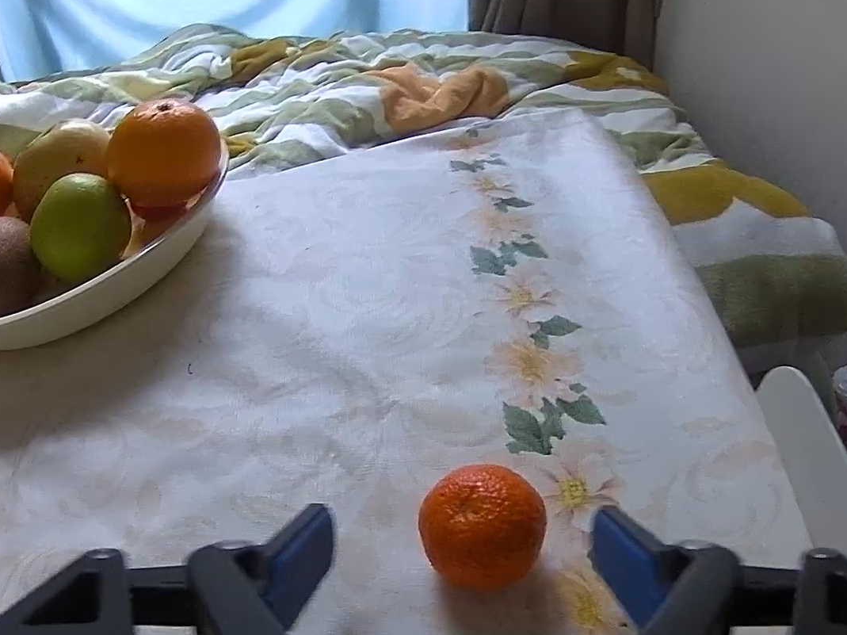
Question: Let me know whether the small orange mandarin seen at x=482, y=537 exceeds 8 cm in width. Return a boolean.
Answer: False

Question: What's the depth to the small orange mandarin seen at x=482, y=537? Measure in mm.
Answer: The small orange mandarin seen at x=482, y=537 lies at roughly 150 mm from the camera.

